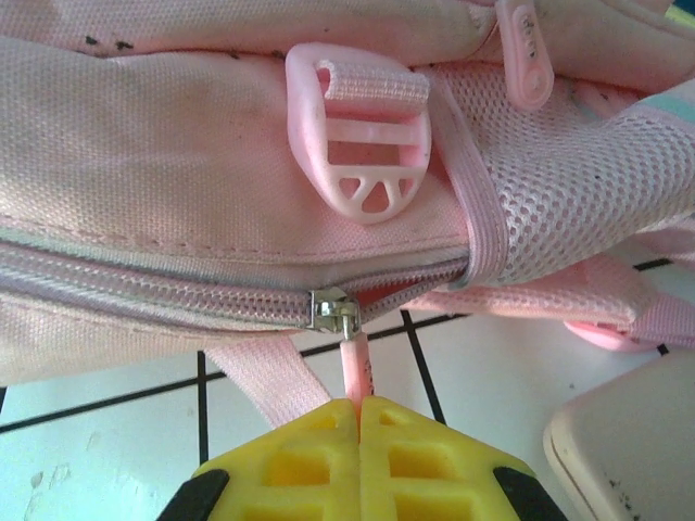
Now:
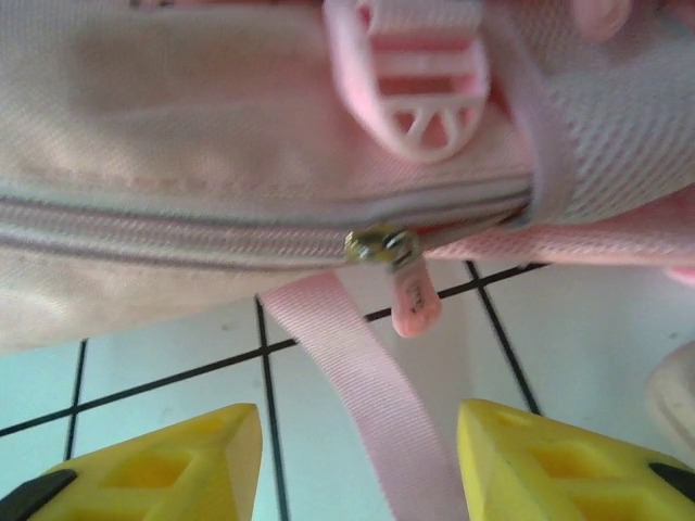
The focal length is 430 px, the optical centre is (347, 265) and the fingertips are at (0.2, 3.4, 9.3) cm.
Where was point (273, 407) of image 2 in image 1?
[205, 434]
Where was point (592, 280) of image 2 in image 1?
[507, 331]
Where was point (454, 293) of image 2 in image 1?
[386, 335]
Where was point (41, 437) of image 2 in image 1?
out of view
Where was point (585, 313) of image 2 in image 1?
[500, 361]
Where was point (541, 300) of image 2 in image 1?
[463, 347]
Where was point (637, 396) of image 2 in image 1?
[539, 442]
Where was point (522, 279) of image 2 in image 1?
[448, 326]
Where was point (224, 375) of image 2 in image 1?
[159, 401]
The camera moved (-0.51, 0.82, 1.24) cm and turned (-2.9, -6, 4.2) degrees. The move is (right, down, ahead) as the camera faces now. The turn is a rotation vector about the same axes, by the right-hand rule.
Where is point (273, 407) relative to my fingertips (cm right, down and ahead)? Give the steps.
In image 1: (205, 434)
Lens distortion: small
With the camera's turn undone = (205, 434) rotated by (2.9, 6, -4.2) degrees = (267, 413)
Disparity in x = 267 - 273 = -6 px, too small to triangulate
Depth by eye ~ 18.1 cm
Right of the camera = (x - centre x) * depth / focal length = (273 - 347) * 18.1 / 430 = -3.1 cm
Down from the camera = (y - centre y) * depth / focal length = (407 - 265) * 18.1 / 430 = 6.0 cm
From the fingertips = (right, down, depth) - fingertips = (-3.1, 6.0, 18.1) - (0.2, 3.4, 9.3) = (-3.3, 2.6, 8.8) cm
Between the fingers? no
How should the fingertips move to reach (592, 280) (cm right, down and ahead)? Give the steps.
In image 1: (507, 331)
Lens distortion: small
With the camera's turn undone = (507, 331) rotated by (2.9, 6, -4.2) degrees = (563, 297)
Disparity in x = 563 - 592 = -29 px
Pixels from centre = 563 - 347 = 216 px
Depth = (focal length * move right - pixels from centre * move ahead) / disparity = (430 * (-0.51) - 216 * 1.24) / (-29) = (-219.3 - 267.84) / (-29) = -487.14 / (-29) = 16.8 cm
Right of the camera = (x - centre x) * depth / focal length = (592 - 347) * 16.8 / 430 = 9.6 cm
Down from the camera = (y - centre y) * depth / focal length = (280 - 265) * 16.8 / 430 = 0.6 cm
From the fingertips = (right, down, depth) - fingertips = (9.6, 0.6, 16.8) - (0.2, 3.4, 9.3) = (9.4, -2.8, 7.5) cm
Between the fingers? no
